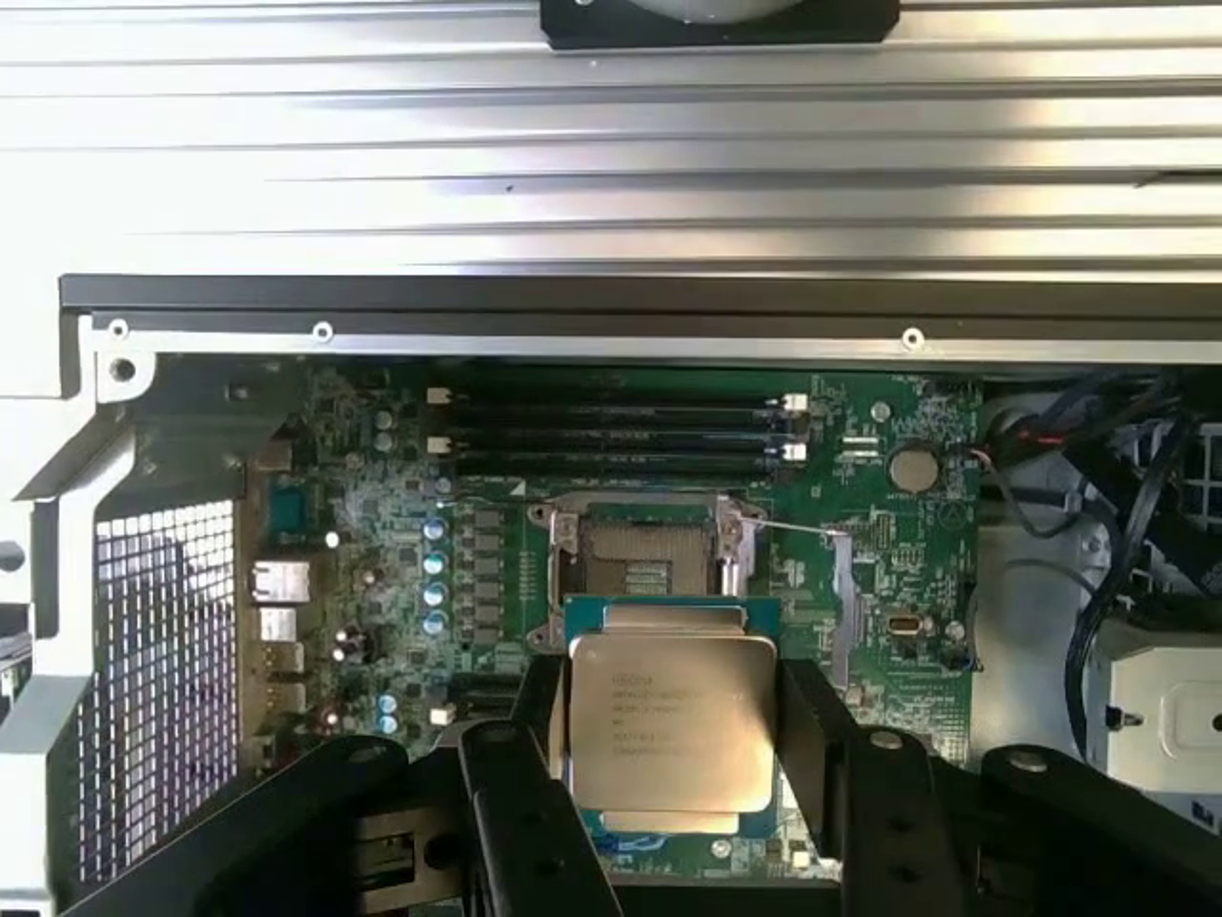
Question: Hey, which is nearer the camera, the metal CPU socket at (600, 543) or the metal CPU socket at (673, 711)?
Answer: The metal CPU socket at (673, 711)

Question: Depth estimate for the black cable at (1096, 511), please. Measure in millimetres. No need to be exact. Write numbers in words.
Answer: Three hundred twenty-nine millimetres

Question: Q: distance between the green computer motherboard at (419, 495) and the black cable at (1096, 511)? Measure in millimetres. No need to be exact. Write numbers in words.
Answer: Two hundred ninety-nine millimetres

